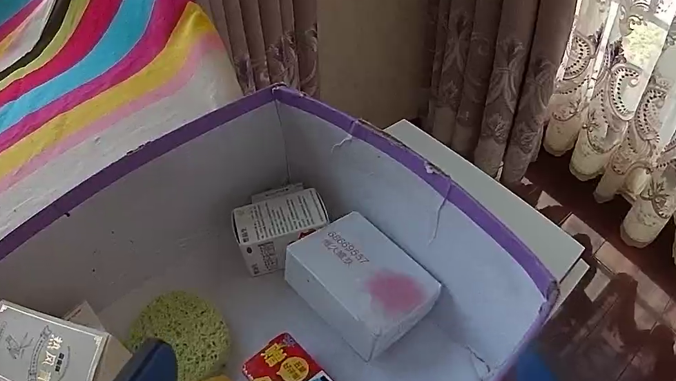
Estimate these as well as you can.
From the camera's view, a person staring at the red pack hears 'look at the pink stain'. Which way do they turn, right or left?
right
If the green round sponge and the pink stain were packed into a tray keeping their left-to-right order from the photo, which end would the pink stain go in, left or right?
right
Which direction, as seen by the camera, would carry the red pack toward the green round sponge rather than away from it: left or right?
left
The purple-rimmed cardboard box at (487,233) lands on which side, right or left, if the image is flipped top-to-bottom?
right
